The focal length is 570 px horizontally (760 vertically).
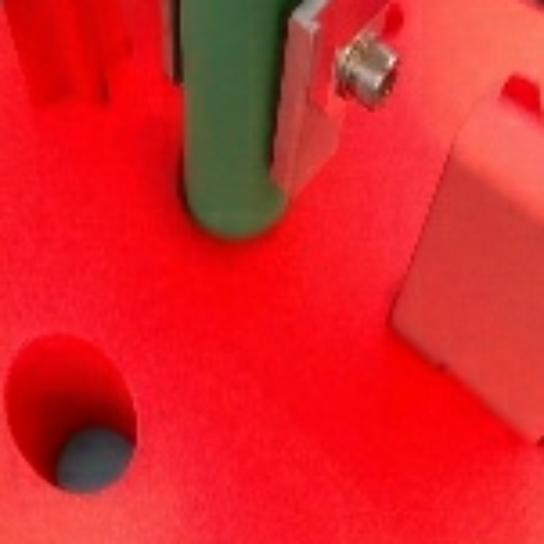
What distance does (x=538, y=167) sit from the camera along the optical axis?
0.108 metres

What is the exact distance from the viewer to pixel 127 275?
153 mm

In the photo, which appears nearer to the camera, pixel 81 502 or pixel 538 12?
pixel 81 502

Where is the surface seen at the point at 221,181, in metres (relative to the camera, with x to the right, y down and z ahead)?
(-0.013, -0.018, 0.146)

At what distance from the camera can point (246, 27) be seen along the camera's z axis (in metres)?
0.116

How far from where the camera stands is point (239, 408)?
14.0cm

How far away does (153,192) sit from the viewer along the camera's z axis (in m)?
0.165

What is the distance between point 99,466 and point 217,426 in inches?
2.47

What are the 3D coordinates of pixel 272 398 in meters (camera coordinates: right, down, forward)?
(0.000, 0.023, 0.142)

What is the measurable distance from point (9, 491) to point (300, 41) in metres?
0.100

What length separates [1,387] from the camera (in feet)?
0.452

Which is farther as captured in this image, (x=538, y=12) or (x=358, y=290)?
(x=538, y=12)

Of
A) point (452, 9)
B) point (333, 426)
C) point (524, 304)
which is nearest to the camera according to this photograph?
point (524, 304)

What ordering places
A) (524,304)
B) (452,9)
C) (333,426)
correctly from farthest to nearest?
(452,9) > (333,426) > (524,304)

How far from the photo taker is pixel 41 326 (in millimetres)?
145

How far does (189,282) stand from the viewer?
153 millimetres

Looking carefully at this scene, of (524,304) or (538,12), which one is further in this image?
(538,12)

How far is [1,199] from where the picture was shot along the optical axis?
0.160m

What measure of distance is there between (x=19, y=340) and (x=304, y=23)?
95mm

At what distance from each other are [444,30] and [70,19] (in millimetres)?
127

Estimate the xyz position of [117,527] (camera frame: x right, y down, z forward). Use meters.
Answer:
(-0.035, 0.043, 0.127)

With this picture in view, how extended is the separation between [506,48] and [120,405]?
15.4cm

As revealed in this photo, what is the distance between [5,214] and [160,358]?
0.195 ft
